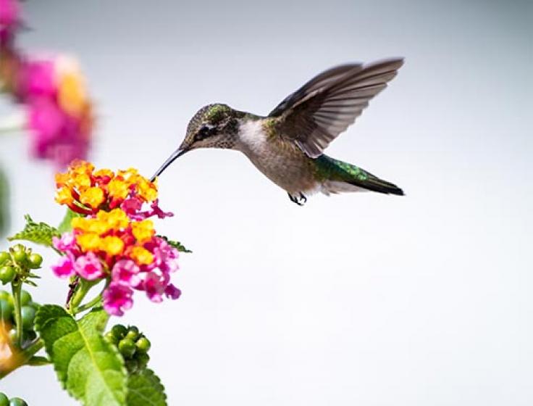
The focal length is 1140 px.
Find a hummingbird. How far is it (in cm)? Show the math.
Pixel: (300, 132)
Opposite edges: (152, 177), (395, 75)
Size in pixels = √((395 − 152)² + (177 − 75)²) = 264 px
Physical size ≈ 7.4 cm
Distance from the camera = focal length × physical size / size in pixels = 1140 × 7.4 / 264 = 32.0 cm
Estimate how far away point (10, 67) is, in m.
0.20
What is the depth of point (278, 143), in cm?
32.7
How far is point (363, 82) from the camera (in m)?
0.30
